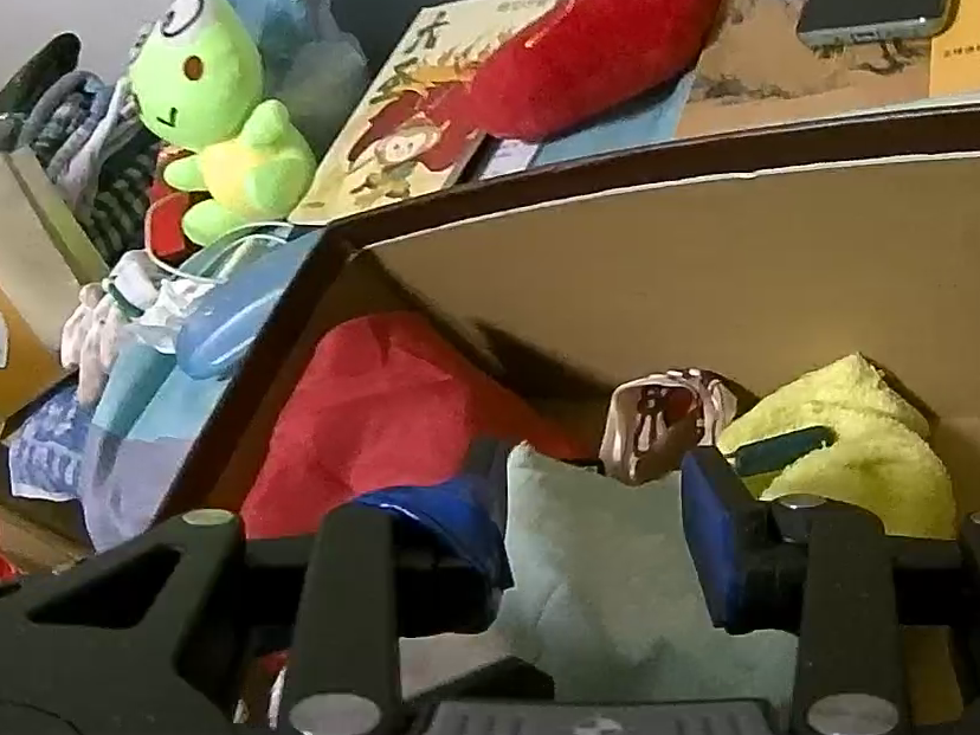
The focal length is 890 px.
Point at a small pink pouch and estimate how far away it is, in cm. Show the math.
Position in the image: (661, 419)
Edges: (601, 443), (737, 400)
Span in the image = sqrt((737 - 601)**2 + (443 - 400)**2) = 143 px
Real span ~ 4.6 cm
Distance = focal length * real span / span in the image = 890 * 4.6 / 143 = 28.6 cm
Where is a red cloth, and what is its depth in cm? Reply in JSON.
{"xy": [375, 408], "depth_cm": 26.2}
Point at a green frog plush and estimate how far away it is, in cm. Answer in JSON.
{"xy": [210, 100], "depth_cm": 55.8}
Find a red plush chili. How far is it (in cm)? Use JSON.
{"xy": [603, 31], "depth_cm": 45.5}
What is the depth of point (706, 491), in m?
0.116
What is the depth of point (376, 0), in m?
0.792
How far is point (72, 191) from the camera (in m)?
0.710
